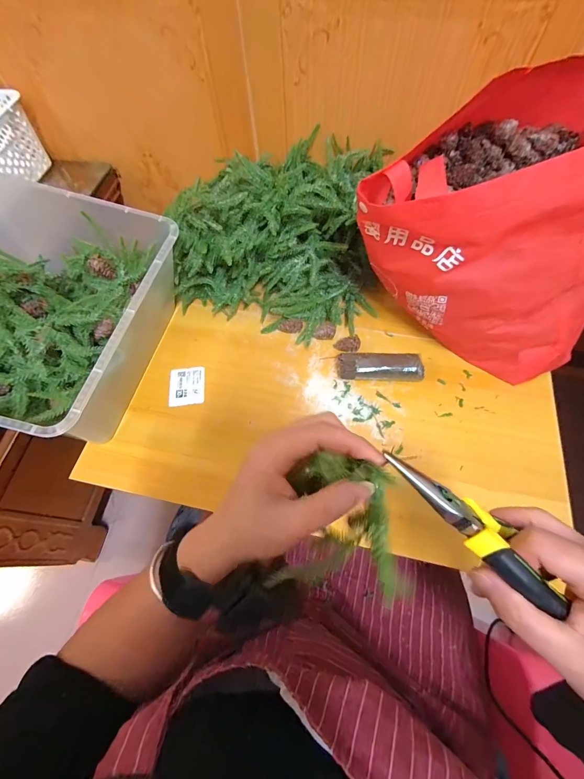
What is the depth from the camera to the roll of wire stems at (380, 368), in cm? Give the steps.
Opposite edges: (336, 366), (423, 367)
Real span across the line of sight: about 11.9 cm
Span in the image = sqrt((423 - 336)^2 + (367 - 366)^2) = 87 px
Focal length: about 330 px
Depth = focal length * real span / span in the image = 330 * 11.9 / 87 = 45.1 cm
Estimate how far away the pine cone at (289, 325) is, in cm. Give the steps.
Opposite edges: (278, 326), (302, 326)
Real span across the line of sight: about 3.6 cm
Span in the image = 302 - 278 = 24 px
Depth = focal length * real span / span in the image = 330 * 3.6 / 24 = 49.5 cm
